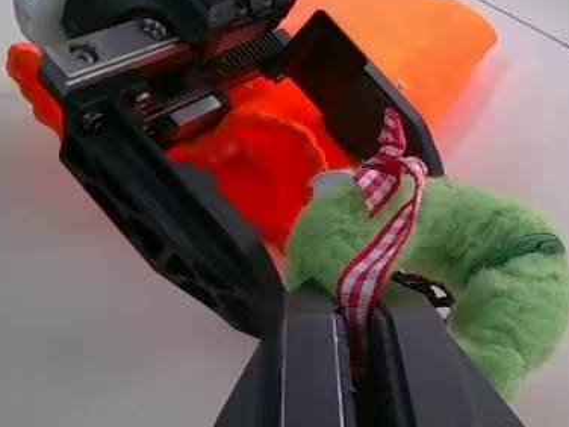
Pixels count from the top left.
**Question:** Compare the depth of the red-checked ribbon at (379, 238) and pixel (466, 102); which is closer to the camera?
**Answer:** The red-checked ribbon at (379, 238)

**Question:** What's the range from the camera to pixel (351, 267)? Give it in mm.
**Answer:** 87 millimetres

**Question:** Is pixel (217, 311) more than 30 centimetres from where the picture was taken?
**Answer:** No

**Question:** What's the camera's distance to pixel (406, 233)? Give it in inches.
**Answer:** 4 inches

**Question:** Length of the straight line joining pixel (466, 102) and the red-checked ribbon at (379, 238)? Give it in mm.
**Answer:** 207 millimetres

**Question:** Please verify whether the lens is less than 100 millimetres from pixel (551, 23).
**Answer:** No

